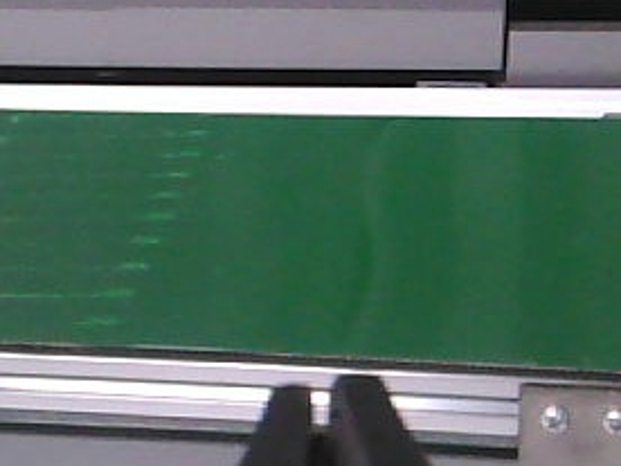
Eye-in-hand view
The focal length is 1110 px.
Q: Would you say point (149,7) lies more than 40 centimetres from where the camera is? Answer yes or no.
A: yes
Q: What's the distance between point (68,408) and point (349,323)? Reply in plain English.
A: It's about 8.4 centimetres.
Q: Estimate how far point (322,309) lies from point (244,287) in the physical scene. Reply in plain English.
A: My estimate is 2.7 centimetres.
